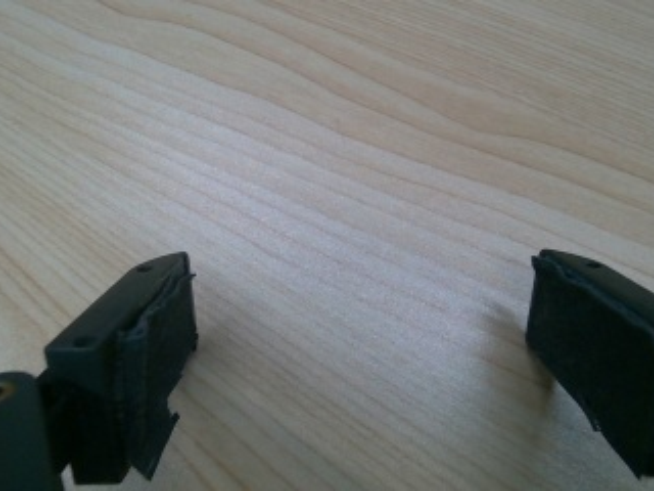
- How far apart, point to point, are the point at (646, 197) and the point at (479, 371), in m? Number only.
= 0.075
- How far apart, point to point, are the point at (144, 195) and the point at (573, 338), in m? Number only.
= 0.111
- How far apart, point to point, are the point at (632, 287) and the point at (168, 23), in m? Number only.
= 0.167
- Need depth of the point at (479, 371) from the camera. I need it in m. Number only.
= 0.104
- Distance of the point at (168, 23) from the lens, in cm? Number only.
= 16.3
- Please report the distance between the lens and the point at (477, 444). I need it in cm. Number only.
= 9.6
